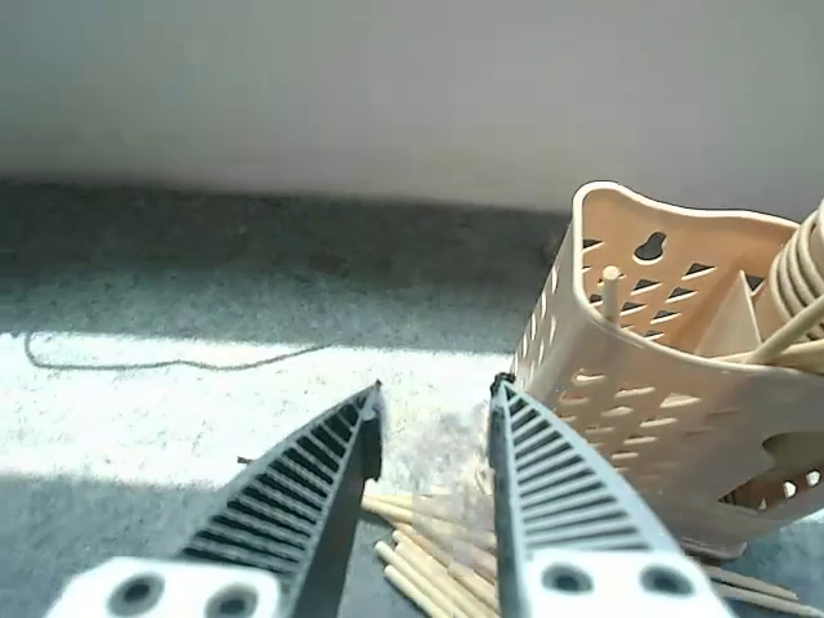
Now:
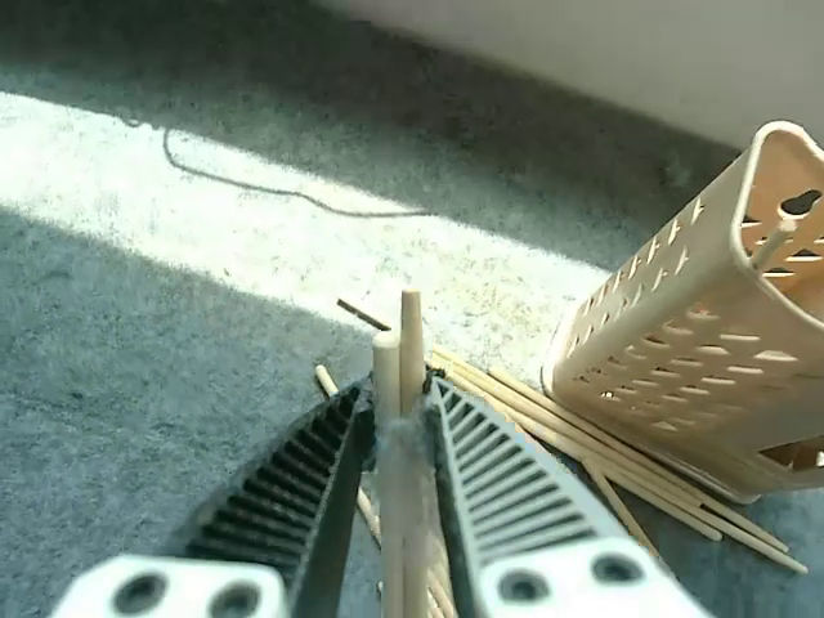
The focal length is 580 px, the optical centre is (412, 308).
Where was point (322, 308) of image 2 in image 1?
[221, 471]
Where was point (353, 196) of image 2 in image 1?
[237, 350]
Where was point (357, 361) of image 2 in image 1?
hidden
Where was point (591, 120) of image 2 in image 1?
[461, 222]
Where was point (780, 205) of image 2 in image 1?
[634, 254]
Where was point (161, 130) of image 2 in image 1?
[21, 336]
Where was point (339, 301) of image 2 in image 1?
[239, 459]
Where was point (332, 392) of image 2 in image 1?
hidden
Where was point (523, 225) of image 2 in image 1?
[421, 334]
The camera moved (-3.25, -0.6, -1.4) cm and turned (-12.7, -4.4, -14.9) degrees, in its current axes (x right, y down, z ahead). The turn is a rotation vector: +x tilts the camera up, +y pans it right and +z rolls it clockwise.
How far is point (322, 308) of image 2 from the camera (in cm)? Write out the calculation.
Match in image 1: (221, 471)
Lens distortion: small
With the camera's turn undone = (221, 471) rotated by (12.7, 4.4, 14.9) degrees = (256, 292)
Parallax in x = 256 − 322 = -66 px
Pixels from centre = 256 − 412 = -156 px
Depth = (focal length × move right − pixels from centre × move ahead) / parallax = (580 × (-3.25) − (-156) × (-1.4)) / (-66) = (-1885 − 218.4) / (-66) = -2103.4 / (-66) = 31.9 cm
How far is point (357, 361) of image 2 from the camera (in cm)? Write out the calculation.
Match in image 1: hidden, so can't triangulate
Estimated depth ≈ 31.7 cm
